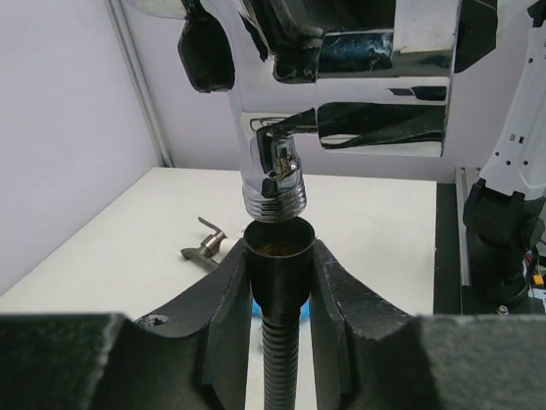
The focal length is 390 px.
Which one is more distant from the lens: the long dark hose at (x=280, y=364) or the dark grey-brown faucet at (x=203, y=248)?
the dark grey-brown faucet
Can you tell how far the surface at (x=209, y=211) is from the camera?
approx. 803 millimeters
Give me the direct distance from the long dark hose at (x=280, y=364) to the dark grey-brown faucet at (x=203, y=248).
approx. 536 millimeters
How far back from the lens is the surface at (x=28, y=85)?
approx. 695 millimeters
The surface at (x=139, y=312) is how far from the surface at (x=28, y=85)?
approx. 455 millimeters
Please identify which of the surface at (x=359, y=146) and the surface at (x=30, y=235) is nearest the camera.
the surface at (x=359, y=146)
